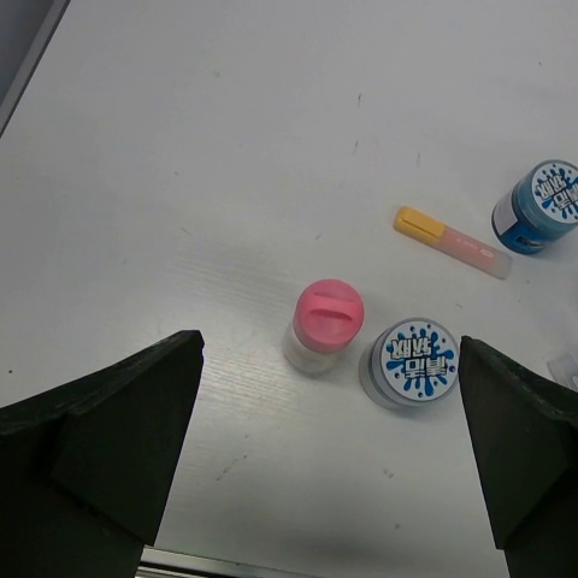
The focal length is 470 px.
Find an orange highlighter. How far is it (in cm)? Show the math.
Pixel: (412, 223)
Edge pixels: (396, 215), (510, 270)
Size in pixels = √((510 - 396)² + (270 - 215)²) = 127 px
Actual size ≈ 12.0 cm
Distance from the camera = focal length × actual size / size in pixels = 470 × 12.0 / 127 = 44.4 cm
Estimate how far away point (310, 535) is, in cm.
36.0
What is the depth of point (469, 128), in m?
0.493
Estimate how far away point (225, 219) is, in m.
0.420
